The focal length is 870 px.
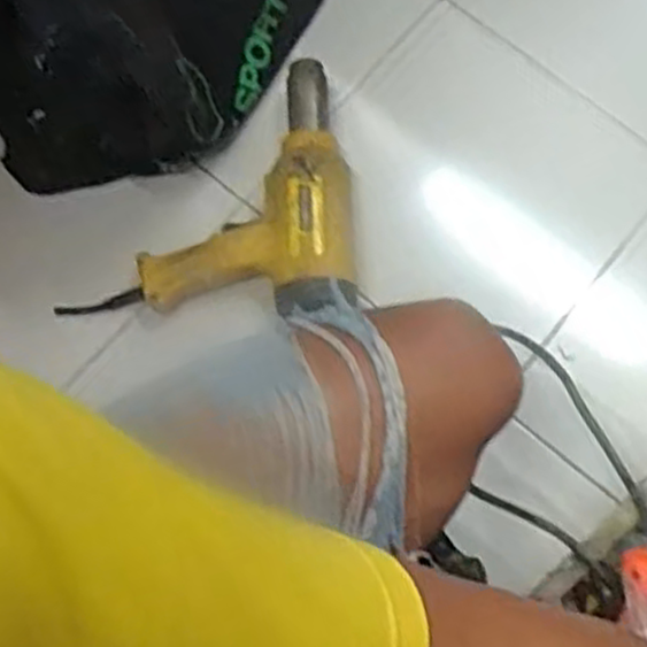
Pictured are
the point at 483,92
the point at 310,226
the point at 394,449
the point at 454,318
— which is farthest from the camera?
the point at 483,92

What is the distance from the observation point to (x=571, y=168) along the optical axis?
79.3 cm

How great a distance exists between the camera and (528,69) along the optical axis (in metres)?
0.797

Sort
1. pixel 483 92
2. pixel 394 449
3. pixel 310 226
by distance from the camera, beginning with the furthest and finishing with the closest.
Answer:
1. pixel 483 92
2. pixel 310 226
3. pixel 394 449

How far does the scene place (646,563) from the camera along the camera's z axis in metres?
0.511

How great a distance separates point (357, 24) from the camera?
850 mm

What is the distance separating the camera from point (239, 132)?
81.8 centimetres

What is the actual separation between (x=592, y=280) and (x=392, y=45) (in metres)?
0.299

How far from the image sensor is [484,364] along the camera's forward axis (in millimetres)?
545

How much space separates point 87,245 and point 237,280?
0.163 m

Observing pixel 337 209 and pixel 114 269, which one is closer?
pixel 337 209

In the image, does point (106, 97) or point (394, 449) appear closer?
point (394, 449)

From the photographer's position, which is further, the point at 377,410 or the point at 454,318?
the point at 454,318

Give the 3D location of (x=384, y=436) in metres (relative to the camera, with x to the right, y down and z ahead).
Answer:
(0.035, 0.063, 0.487)

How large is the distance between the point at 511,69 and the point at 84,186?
1.354 ft

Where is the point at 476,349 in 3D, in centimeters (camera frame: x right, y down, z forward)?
(9.7, 1.6, 54.5)

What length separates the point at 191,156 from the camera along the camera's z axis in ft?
2.646

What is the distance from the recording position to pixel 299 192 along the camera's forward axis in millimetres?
733

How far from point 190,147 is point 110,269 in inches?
5.65

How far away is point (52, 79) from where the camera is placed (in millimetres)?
753

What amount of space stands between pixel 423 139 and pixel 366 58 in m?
0.108

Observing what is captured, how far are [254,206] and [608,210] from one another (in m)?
0.328

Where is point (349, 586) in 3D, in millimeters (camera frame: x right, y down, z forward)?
(10, 91, 306)
